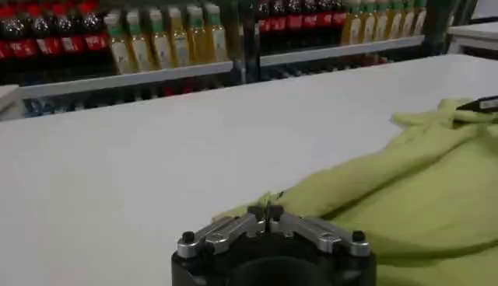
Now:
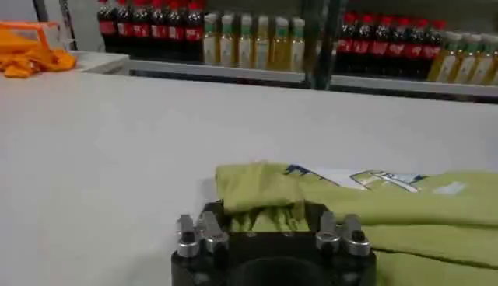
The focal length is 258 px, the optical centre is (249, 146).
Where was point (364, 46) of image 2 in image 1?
[282, 22]
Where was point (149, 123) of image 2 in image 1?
[97, 180]
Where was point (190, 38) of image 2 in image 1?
[93, 47]
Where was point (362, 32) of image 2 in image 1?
[277, 8]
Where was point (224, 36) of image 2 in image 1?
[135, 37]
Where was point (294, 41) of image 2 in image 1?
[213, 29]
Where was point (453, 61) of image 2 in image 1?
[358, 23]
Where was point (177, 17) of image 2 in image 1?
[68, 24]
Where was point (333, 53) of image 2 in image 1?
[256, 34]
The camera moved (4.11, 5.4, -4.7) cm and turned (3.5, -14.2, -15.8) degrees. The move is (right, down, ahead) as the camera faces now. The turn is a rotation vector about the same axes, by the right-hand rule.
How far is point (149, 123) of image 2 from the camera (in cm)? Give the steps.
In image 1: (97, 180)
Lens distortion: small
With the camera's turn undone = (97, 180) rotated by (-3.5, 14.2, 15.8) degrees = (167, 161)
Parallax in y = 161 − 123 = 38 px
Pixels from centre = 161 − 146 = 15 px
Depth = (focal length × move down − pixels from centre × move ahead) / parallax = (258 × 5.4 − 15 × (-4.7)) / 38 = (1393.2 − (-70.5)) / 38 = 1463.7 / 38 = 38.5 cm
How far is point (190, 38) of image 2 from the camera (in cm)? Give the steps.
In image 1: (93, 47)
Lens distortion: small
With the camera's turn undone = (93, 47) rotated by (-3.5, 14.2, 15.8) degrees = (198, 47)
Parallax in y = 47 − 38 = 9 px, too small to triangulate
Estimated depth ≈ 104.7 cm
